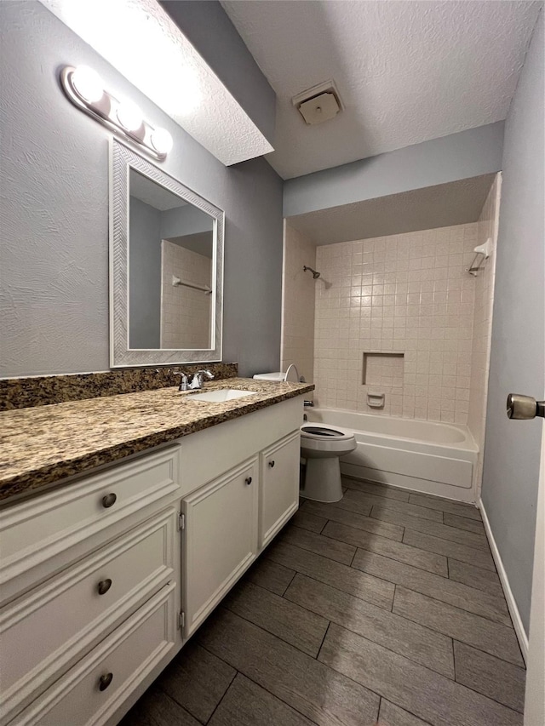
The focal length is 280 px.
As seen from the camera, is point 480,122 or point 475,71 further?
point 480,122

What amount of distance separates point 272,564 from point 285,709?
557mm

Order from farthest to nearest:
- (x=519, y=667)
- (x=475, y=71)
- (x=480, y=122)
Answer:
(x=480, y=122)
(x=475, y=71)
(x=519, y=667)

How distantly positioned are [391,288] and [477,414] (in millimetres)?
1420

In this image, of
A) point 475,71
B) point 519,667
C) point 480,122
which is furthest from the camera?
point 480,122

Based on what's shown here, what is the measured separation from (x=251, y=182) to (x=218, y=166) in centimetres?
37

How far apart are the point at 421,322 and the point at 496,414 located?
1.37 metres

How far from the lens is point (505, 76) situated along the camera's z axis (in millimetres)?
1466

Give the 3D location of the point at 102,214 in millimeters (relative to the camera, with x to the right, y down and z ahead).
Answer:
(-698, -608, 1169)

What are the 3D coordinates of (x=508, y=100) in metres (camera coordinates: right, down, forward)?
(1.34, -1.49, 1.61)

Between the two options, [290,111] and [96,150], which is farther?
[290,111]

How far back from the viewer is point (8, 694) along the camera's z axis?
0.50 metres

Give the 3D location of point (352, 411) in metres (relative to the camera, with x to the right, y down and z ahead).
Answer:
(0.86, 0.52, 3.07)

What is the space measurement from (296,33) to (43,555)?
2081mm

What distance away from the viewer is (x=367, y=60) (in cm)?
140

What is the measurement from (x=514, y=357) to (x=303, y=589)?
4.63 feet

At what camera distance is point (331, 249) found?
10.4 ft

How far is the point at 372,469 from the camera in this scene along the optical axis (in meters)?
2.31

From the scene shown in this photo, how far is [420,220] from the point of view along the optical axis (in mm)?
2506

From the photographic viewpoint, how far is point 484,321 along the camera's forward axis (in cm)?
200

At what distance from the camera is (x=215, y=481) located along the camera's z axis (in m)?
1.01

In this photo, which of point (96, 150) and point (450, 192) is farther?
point (450, 192)

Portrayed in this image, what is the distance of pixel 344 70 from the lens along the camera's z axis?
1457 mm
